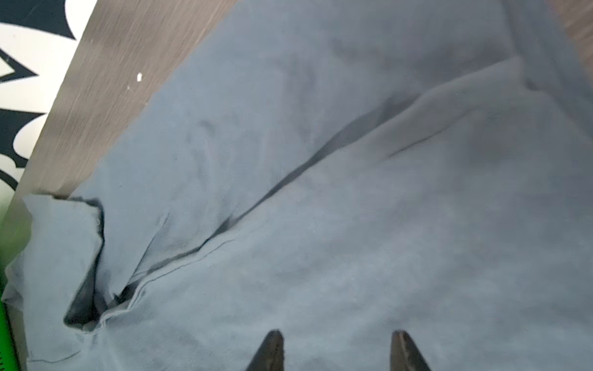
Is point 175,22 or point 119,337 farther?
point 119,337

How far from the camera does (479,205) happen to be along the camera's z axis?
5.17 inches

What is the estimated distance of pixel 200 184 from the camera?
0.249 meters

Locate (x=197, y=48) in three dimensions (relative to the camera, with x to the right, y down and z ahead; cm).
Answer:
(-7.1, -9.4, 24.4)

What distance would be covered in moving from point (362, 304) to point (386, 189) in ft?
0.189

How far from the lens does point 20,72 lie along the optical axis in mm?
409

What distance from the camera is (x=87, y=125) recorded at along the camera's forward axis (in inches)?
14.47

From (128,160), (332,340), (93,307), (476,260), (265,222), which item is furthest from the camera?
(93,307)

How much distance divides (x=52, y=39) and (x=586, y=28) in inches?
18.85

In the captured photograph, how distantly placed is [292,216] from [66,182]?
1.095 feet

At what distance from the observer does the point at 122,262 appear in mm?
331

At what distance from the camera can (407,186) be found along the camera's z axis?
0.494 ft

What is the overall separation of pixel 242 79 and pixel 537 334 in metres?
0.200

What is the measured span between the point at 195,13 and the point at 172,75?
0.047m

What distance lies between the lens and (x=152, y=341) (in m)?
0.303

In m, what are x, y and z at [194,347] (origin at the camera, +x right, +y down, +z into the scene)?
(-0.074, 0.112, 0.267)

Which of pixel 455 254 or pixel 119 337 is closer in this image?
pixel 455 254

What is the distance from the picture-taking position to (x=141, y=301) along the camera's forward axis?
0.313 m

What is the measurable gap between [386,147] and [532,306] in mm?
86

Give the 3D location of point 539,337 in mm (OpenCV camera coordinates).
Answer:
(96, 56, 122)

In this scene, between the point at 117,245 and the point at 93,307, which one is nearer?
the point at 117,245

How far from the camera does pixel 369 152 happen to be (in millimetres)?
162

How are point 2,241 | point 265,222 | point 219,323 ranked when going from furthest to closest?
point 2,241, point 219,323, point 265,222
